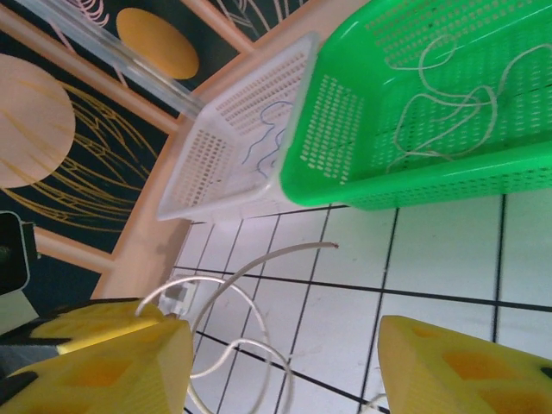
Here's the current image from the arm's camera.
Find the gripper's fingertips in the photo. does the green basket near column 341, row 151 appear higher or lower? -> higher
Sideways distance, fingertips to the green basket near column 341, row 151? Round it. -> right 0.08 m
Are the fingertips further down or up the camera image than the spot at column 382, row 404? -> up
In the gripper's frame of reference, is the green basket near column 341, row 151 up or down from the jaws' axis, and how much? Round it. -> down 0.05 m
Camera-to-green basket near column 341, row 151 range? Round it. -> about 0.42 m
